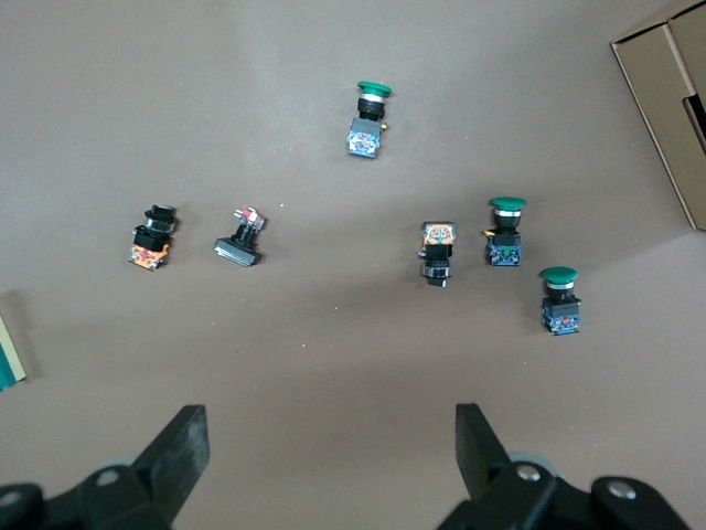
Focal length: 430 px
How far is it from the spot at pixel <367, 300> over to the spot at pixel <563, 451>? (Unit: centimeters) Around 35 centimeters, point to point.
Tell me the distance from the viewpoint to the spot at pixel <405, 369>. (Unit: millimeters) The depth is 566 millimeters.
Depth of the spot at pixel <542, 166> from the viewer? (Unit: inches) Looks like 20 inches.
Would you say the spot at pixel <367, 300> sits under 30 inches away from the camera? yes
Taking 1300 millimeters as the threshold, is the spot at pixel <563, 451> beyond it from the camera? no
